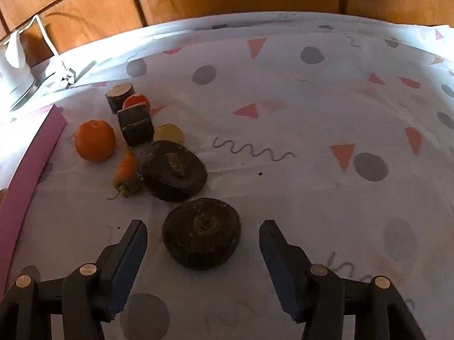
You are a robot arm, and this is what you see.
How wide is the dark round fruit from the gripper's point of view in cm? 4.4 cm
